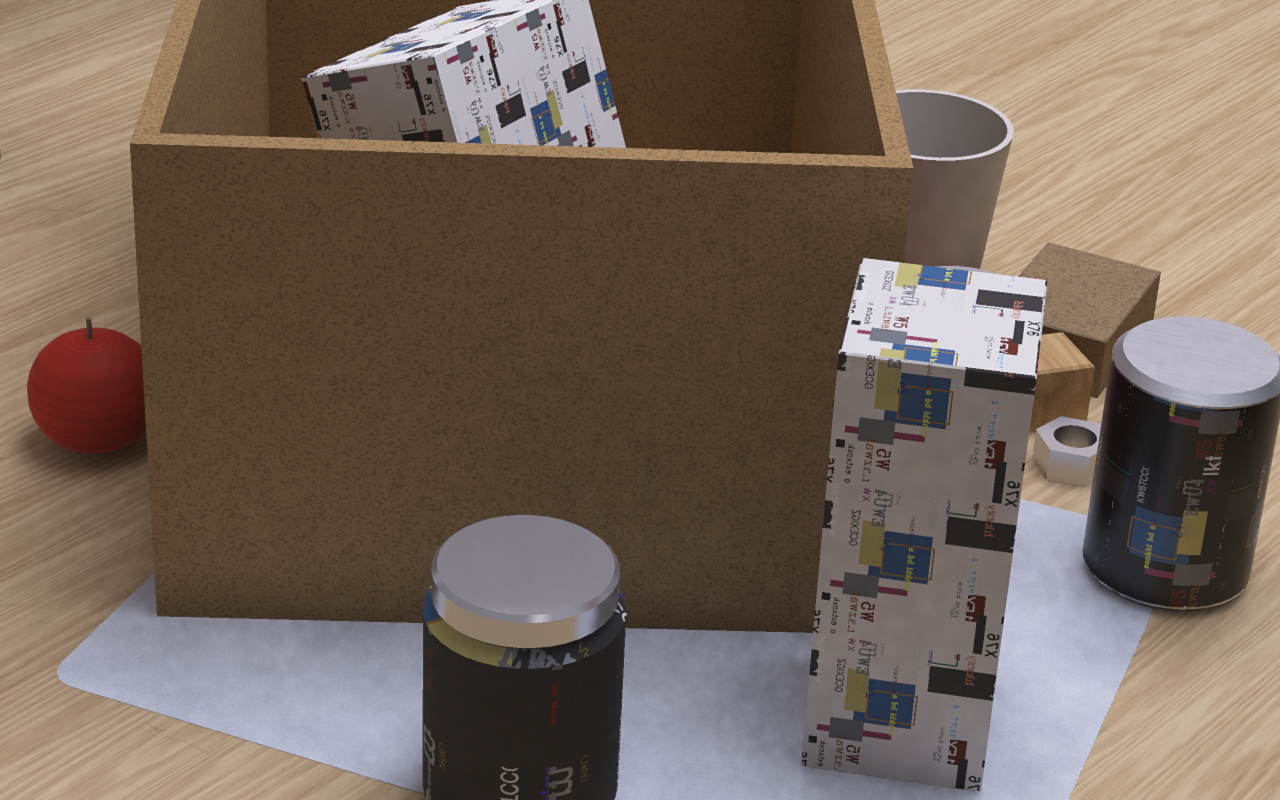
Give me the range from the camera to the jar @ <523, 663>. Give it in cm.
Answer:
99.3cm.
Less than 59cm between the lens and the nut @ <1067, 451>? Yes or no?
Answer:
No.
Estimate how far from the lens the can @ <1182, 463> is. Give it in cm.
Answer:
115.4cm.
200cm — is the box @ <920, 520> closer than that to the camera? Yes or no?
Answer:
Yes.
Need depth of the point at <1084, 325> from the camera. Give it in cm.
Answer:
134.7cm.
Say the depth of the point at <949, 484>. Give it in cm.
Answer:
101.4cm.
How much distance separates the camera from the point at <755, 693> in cm?
Answer:
113.2cm.
